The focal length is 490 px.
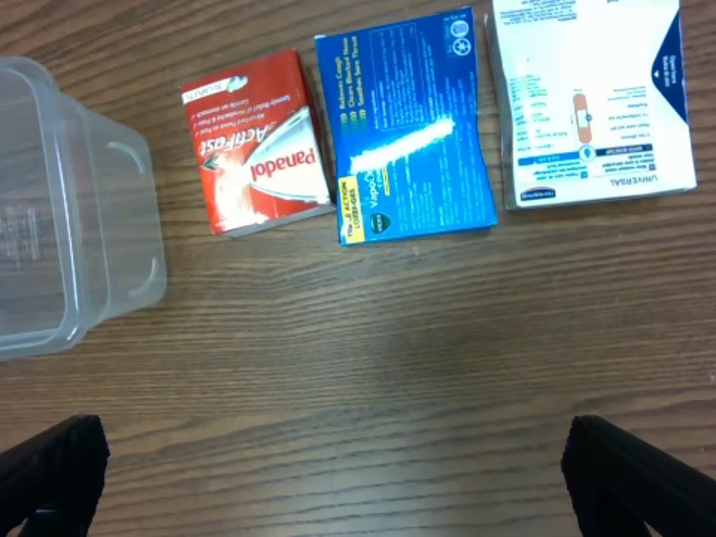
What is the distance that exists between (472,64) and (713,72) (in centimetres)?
12.7

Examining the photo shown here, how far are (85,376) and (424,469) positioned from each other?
0.229 meters

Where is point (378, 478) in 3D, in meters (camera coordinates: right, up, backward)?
(0.012, -0.127, -0.293)

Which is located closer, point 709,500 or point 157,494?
point 709,500

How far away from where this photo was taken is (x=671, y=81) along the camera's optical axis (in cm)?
22.7

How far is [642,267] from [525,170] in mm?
93

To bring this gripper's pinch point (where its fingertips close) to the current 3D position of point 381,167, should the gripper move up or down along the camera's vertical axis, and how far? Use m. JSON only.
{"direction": "up", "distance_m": 0.086}

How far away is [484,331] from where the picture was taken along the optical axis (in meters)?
0.280

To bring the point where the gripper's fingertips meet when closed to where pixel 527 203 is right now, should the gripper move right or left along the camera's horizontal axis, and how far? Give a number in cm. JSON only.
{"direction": "right", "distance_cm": 8.7}

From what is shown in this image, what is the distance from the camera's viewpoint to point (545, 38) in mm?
231

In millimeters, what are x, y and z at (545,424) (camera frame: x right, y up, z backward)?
(105, -88, -279)

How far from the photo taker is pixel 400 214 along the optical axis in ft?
0.829

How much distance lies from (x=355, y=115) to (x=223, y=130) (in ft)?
0.243

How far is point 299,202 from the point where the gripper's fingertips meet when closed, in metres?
0.181

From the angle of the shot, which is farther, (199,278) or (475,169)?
(199,278)

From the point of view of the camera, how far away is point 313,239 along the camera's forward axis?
0.290 metres

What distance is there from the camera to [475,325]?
28.1 cm

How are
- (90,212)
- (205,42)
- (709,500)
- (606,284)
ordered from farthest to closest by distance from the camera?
(205,42) > (606,284) > (90,212) > (709,500)

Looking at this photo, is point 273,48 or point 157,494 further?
point 157,494

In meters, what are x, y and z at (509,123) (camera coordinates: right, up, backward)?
(0.073, 0.070, -0.238)

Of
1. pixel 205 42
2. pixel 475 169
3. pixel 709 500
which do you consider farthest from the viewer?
pixel 205 42

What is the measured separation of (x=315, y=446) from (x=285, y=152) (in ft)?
0.580

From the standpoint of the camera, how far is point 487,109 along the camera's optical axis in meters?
0.273

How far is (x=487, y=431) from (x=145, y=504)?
0.748 ft

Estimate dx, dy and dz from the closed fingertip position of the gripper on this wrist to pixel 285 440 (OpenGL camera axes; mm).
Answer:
(-39, -73, -205)

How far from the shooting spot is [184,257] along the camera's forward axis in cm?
30.2

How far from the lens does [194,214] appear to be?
0.982 ft
